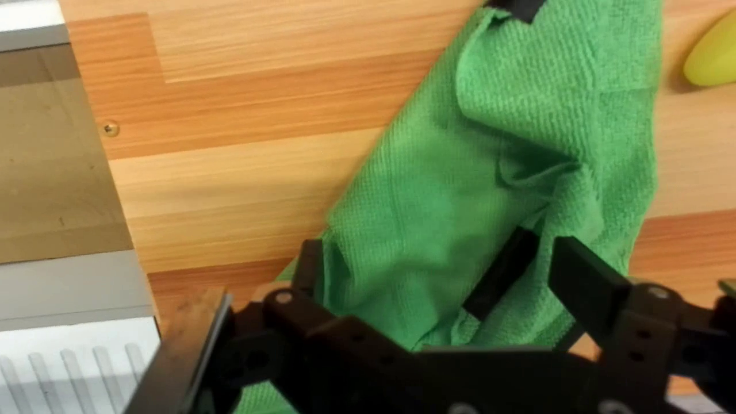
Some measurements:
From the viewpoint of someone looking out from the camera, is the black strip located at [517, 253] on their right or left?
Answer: right
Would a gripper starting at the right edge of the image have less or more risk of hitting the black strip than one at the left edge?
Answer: more
